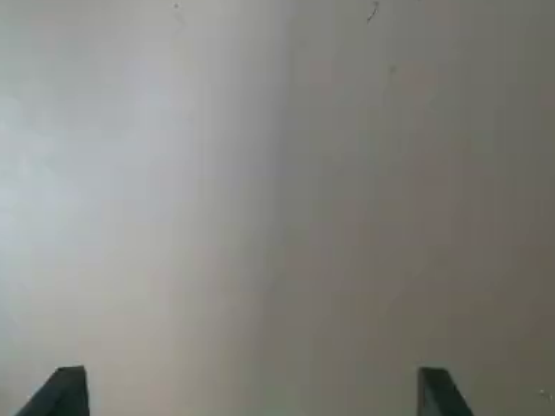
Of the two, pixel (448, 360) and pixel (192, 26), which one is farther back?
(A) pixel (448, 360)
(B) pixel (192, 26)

(A) pixel (448, 360)

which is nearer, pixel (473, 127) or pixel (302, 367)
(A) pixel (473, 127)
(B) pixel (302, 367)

(A) pixel (473, 127)

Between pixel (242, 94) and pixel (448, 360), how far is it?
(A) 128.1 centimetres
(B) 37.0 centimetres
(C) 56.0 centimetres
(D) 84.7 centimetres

(B) 37.0 centimetres

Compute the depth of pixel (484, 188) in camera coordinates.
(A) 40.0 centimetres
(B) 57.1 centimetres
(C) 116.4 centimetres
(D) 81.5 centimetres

(B) 57.1 centimetres

